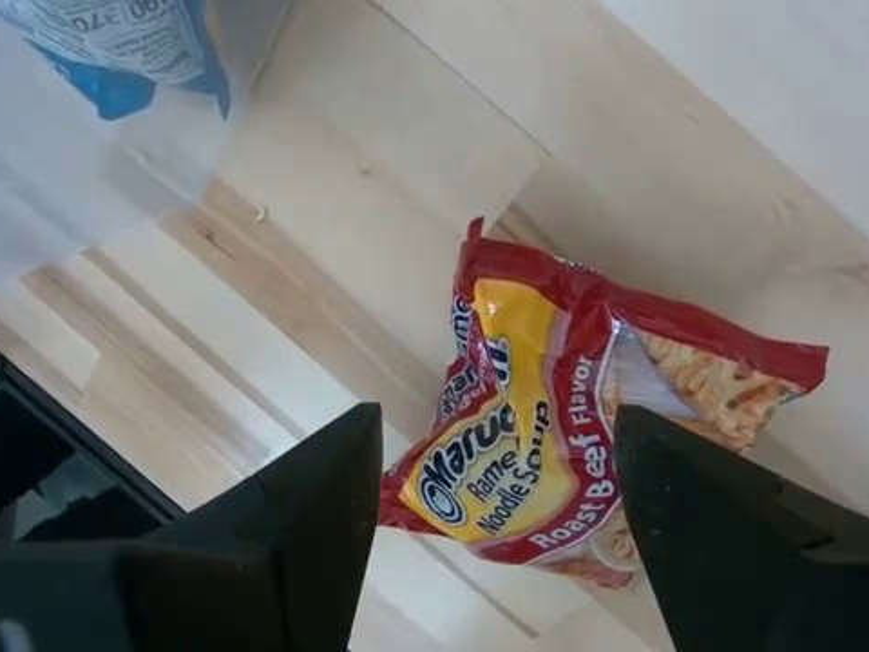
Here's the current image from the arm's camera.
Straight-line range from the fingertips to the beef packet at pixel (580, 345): 6 centimeters.
